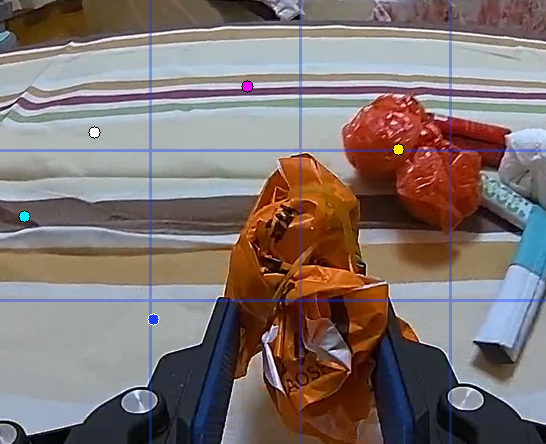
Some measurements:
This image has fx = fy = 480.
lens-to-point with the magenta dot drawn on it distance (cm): 33
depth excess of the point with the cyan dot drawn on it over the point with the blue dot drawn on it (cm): 5
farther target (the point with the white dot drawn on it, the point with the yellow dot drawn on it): point with the white dot drawn on it
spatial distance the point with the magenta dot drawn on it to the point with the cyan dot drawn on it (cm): 18
